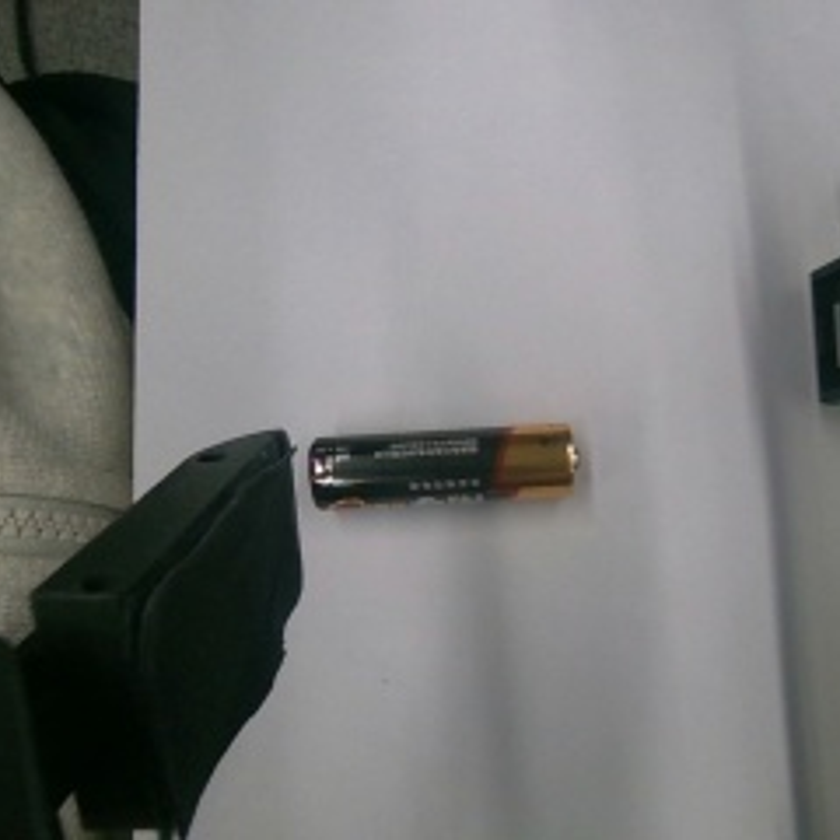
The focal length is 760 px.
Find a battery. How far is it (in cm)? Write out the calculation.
Pixel: (442, 467)
Edge pixels: (309, 470), (578, 460)
Size in pixels = sqrt((578 - 309)^2 + (470 - 460)^2) = 269 px
True size: about 5.0 cm
Distance = focal length * true size / size in pixels = 760 * 5.0 / 269 = 14.1 cm
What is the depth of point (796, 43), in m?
0.164
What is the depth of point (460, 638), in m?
0.150
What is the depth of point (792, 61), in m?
0.164
